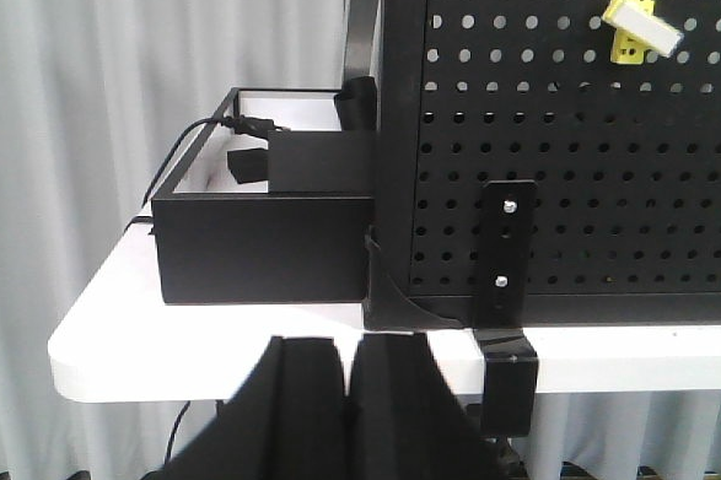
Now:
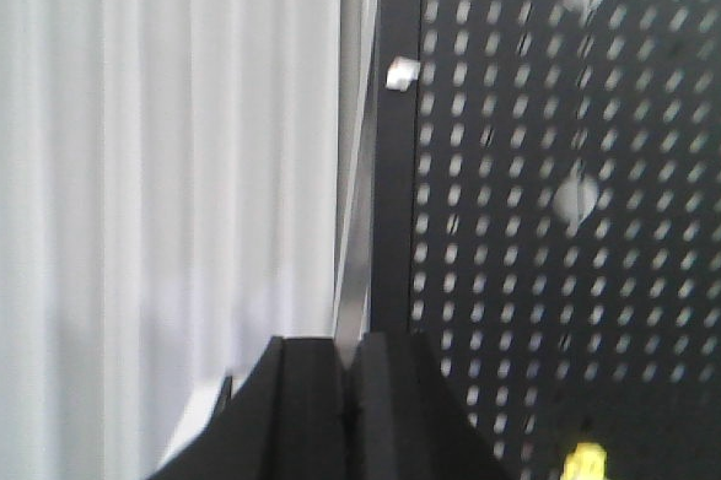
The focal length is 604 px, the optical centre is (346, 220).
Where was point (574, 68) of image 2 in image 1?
out of view
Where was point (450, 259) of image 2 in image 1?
out of view
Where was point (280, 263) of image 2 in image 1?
[283, 1]
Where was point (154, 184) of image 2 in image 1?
out of view
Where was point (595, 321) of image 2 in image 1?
out of view
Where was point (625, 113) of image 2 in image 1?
out of view
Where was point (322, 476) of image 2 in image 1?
on the gripper
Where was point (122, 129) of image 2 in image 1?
out of view
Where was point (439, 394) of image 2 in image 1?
on the gripper
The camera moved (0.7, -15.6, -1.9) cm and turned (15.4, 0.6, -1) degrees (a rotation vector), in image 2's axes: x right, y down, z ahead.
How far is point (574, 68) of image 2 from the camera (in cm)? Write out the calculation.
Match in image 1: out of view, so can't triangulate
Estimated depth ≈ 31.7 cm
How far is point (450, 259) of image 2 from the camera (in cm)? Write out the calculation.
Match in image 1: out of view, so can't triangulate
Estimated depth ≈ 32.3 cm
